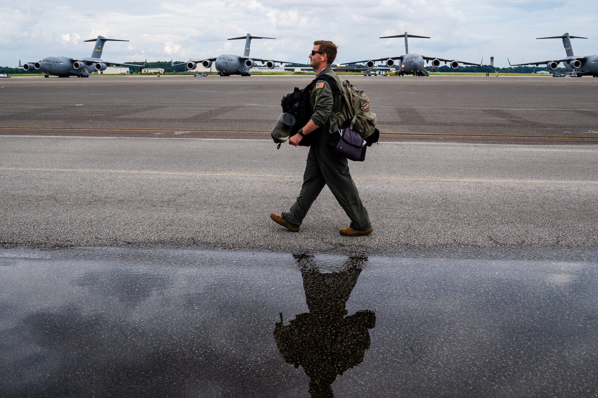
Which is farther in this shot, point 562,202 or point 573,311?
point 562,202

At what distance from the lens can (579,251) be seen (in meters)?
4.87

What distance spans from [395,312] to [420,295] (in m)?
0.35

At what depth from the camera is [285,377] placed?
116 inches

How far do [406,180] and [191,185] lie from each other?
124 inches

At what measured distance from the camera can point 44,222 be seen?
5.86 metres

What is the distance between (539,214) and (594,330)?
289cm

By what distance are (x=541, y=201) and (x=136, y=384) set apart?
18.2 ft

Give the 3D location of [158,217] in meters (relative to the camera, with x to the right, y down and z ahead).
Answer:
(-1.56, 0.20, 6.05)

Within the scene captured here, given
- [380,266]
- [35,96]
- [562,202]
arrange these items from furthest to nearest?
1. [35,96]
2. [562,202]
3. [380,266]

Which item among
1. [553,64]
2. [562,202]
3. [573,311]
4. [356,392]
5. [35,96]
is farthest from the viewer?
[553,64]

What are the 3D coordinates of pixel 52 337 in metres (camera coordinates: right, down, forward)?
(-1.53, 0.86, 3.41)

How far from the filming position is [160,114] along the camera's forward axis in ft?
59.1

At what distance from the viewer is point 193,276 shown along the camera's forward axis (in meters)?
4.36

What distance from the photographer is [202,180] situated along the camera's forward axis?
25.9 ft

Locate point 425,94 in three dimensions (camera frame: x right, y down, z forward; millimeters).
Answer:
(6989, -5765, 29161)

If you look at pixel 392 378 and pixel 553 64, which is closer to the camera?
pixel 392 378

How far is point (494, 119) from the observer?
16.6 meters

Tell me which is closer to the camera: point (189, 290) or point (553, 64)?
point (189, 290)

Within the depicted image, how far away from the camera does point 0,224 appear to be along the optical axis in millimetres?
5785

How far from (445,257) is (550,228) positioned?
155cm

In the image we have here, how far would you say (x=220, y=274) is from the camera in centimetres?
440

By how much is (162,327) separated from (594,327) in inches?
111
